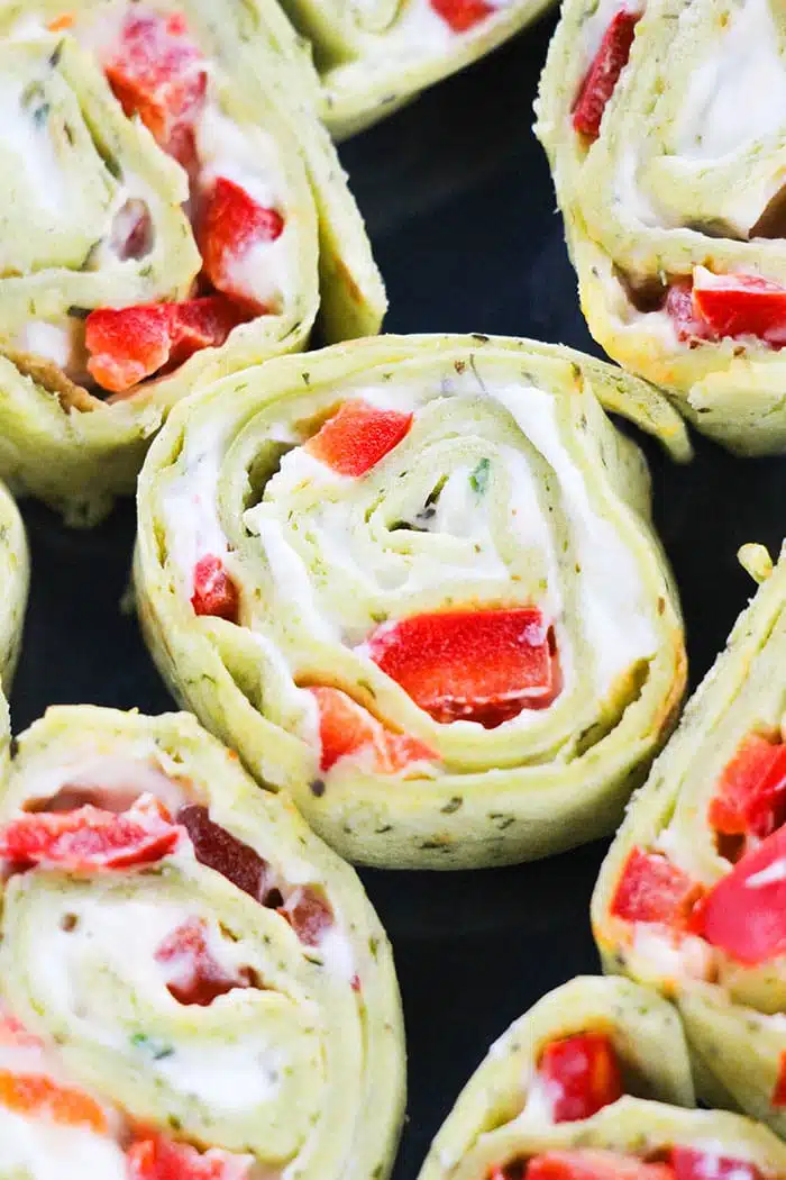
[INFO] far object point (481, 259) vs the spiral pinwheel roll seen at (419, 591): point (481, 259)
[INFO] spatial distance the chopped red pepper seen at (472, 663) to point (347, 88): 5.4 cm
[INFO] the chopped red pepper seen at (472, 663) z distance from camera: 17.2 cm
[INFO] point (146, 424) camera range: 18.2 cm
[INFO] lens-to-point (751, 225) distance: 17.9 cm
[INFO] point (481, 259) distance from the spiral pinwheel roll seen at (419, 591): 4.9 cm
[INFO] point (347, 88) depth: 19.5 cm
